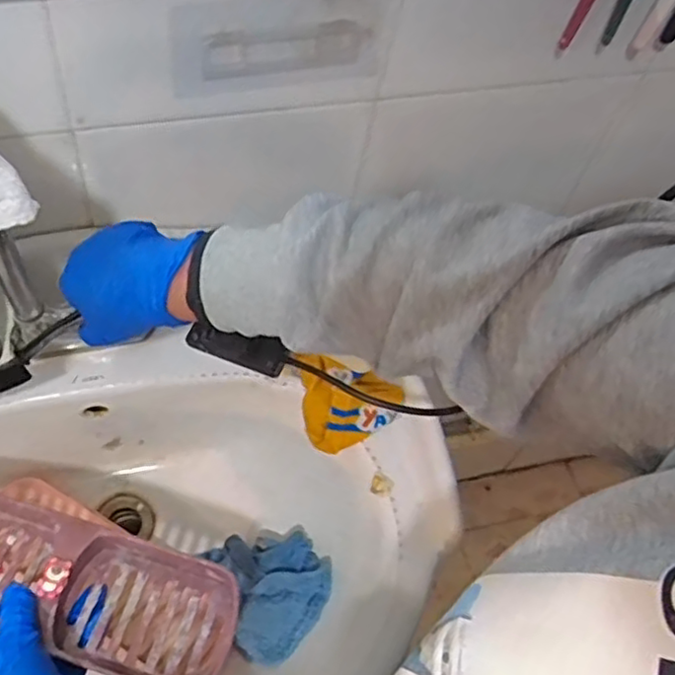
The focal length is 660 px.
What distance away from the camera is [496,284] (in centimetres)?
30.5

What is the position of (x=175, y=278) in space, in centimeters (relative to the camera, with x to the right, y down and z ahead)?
(-10.1, -3.6, 39.8)

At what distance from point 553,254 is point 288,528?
0.416 meters

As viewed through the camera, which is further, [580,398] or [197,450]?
[197,450]

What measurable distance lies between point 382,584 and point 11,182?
0.396 meters

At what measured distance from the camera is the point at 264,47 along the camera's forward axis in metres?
0.487

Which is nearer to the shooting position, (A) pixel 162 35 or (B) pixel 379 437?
(A) pixel 162 35

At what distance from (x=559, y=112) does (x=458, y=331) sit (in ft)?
1.306

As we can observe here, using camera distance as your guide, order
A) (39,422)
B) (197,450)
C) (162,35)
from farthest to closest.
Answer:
(197,450)
(39,422)
(162,35)

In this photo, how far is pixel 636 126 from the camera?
68.8cm

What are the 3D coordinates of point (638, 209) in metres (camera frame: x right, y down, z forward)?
(0.126, -0.054, 0.307)

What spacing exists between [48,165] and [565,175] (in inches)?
19.50

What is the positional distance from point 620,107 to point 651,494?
0.506 metres

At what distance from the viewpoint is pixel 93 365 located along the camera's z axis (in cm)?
56.2

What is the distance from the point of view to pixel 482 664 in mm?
257

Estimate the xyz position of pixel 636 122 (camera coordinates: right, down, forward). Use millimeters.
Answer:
(276, -202, 683)

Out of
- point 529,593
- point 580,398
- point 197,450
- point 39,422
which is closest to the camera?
point 529,593

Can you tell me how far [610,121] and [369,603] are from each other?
0.490m

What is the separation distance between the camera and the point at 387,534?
54.0 cm

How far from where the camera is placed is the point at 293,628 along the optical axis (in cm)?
53.9

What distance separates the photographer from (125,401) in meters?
0.585

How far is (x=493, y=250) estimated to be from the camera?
311 millimetres

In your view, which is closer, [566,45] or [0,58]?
[0,58]
